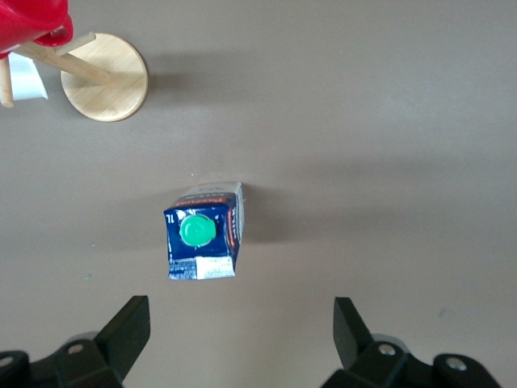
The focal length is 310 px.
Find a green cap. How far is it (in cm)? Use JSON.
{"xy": [198, 228], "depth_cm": 31.4}
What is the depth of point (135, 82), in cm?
46.5
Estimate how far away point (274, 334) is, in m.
0.557
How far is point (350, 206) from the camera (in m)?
0.518
